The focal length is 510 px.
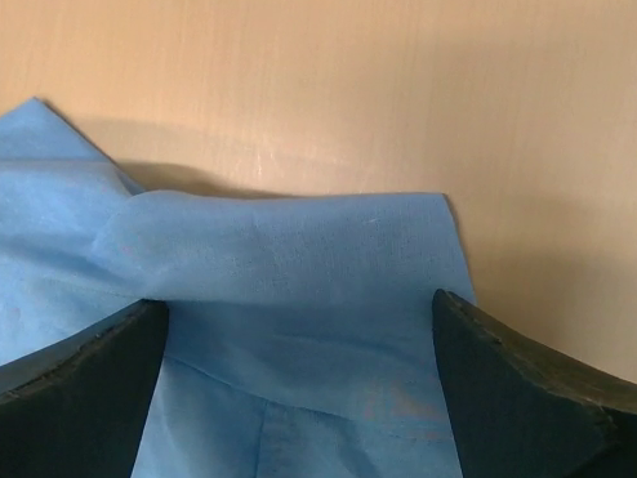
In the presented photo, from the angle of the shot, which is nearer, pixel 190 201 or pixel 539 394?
pixel 539 394

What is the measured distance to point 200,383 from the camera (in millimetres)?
158

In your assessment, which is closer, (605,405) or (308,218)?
(605,405)

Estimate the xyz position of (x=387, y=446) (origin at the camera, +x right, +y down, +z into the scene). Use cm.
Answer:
(2.0, 6.1, 15.0)

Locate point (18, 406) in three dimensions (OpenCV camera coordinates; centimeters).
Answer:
(-4.4, 2.5, 7.4)

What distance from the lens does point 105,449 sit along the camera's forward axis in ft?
0.341

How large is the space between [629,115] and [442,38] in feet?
0.182

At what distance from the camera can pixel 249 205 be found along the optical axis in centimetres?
15.0

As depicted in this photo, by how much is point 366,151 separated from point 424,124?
0.063 feet

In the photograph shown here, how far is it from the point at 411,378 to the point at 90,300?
3.93 inches

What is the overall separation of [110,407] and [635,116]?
14.9cm

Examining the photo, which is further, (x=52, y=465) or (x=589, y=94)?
(x=589, y=94)

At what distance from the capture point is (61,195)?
158 mm

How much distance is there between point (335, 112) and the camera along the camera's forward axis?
16.0cm

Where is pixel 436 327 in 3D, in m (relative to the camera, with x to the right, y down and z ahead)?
(0.033, 0.025, 0.145)

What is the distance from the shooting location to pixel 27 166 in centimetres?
16.4

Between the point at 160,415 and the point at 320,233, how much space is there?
74mm

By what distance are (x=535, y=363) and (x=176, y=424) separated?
109 millimetres

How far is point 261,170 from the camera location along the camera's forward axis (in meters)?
0.166

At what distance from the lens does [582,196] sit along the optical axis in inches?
5.61

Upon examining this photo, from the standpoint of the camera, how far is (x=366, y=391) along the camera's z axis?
15.2 centimetres
